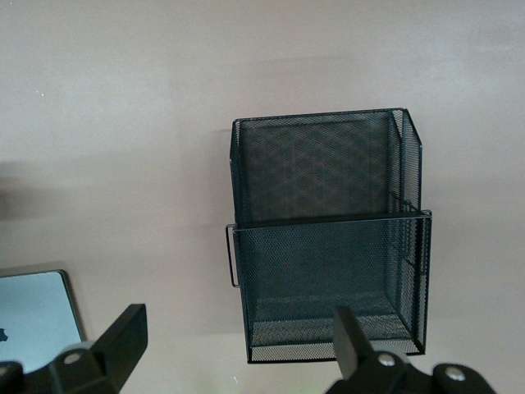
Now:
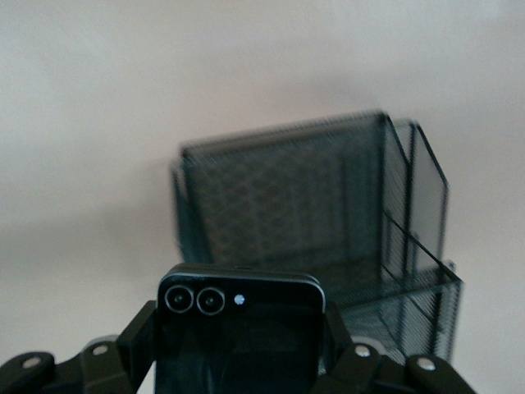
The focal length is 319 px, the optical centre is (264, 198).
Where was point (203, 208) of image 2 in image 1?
[249, 167]
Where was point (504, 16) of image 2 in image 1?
[486, 48]
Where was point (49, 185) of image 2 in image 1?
[151, 136]
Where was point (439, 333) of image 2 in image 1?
[419, 275]
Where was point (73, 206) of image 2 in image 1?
[162, 153]
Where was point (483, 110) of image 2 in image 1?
[474, 117]
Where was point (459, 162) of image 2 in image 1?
[456, 159]
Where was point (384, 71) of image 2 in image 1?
[390, 80]
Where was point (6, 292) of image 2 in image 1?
[106, 211]
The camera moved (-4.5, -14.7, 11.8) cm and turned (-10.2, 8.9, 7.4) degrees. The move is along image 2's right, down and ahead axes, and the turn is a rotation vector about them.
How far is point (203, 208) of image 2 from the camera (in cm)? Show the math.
Match in image 1: (249, 167)
Lens distortion: small
Without the rotation = (249, 167) rotated by (10.2, -8.9, -7.4) degrees = (189, 112)
Disparity in y = 112 − 208 = -96 px
Pixels from centre = 112 − 198 = -86 px
Depth = (focal length × move down − pixels from centre × move ahead) / disparity = (319 × (-14.7) − (-86) × 11.8) / (-96) = (-4689.3 − (-1014.8)) / (-96) = -3674.5 / (-96) = 38.3 cm
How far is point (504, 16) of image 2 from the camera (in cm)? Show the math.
Match in image 1: (486, 48)
Lens distortion: small
Without the rotation = (486, 48) rotated by (10.2, -8.9, -7.4) degrees = (414, -37)
Disparity in x = 414 − 504 = -90 px
Pixels from centre = 414 − 264 = 150 px
Depth = (focal length × move right − pixels from centre × move ahead) / disparity = (319 × (-4.5) − 150 × 11.8) / (-90) = (-1435.5 − 1770) / (-90) = -3205.5 / (-90) = 35.6 cm
